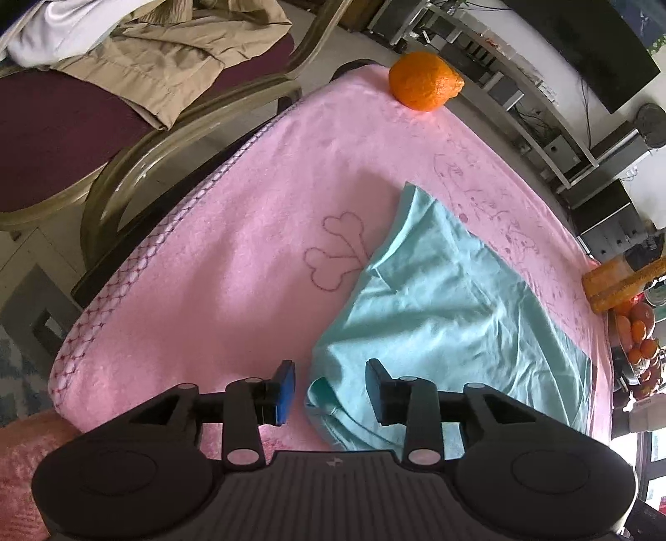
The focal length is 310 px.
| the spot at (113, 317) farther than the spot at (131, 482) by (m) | 0.09 |
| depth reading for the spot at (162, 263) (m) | 0.16 |
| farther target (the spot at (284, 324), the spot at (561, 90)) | spot at (561, 90) |
